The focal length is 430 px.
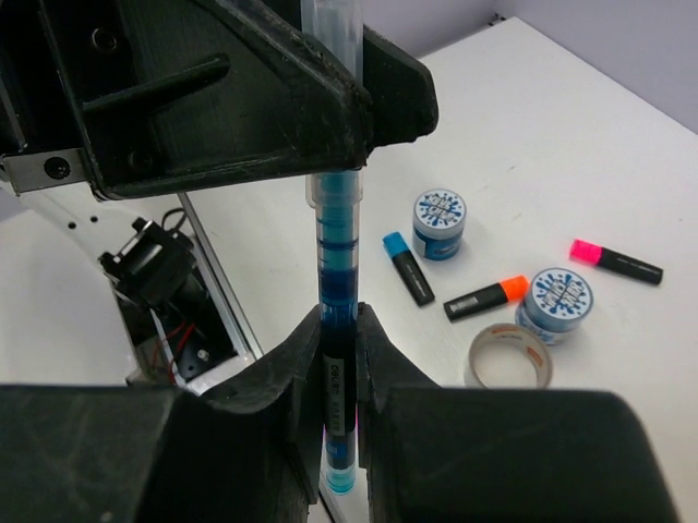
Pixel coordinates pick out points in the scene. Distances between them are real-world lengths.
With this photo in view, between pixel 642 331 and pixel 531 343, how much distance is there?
14.1 centimetres

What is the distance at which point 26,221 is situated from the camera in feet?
2.143

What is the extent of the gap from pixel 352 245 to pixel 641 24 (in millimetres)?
755

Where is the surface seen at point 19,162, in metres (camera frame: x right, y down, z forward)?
(-0.096, -0.027, 0.119)

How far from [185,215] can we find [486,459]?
25.99 inches

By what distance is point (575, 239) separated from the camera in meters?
0.555

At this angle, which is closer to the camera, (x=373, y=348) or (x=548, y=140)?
(x=373, y=348)

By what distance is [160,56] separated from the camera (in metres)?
0.107

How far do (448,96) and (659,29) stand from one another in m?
0.306

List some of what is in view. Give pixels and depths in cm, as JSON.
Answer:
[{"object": "pen", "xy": [336, 234], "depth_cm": 9.9}]

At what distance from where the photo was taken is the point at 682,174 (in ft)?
1.949

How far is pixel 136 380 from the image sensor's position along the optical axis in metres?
0.510

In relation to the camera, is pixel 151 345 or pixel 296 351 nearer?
pixel 296 351

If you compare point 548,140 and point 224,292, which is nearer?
point 224,292

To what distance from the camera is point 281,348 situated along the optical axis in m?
0.100

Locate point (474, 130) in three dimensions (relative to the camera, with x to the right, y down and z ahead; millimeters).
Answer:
(184, -202, 673)

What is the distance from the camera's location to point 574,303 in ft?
1.437

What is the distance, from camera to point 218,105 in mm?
102
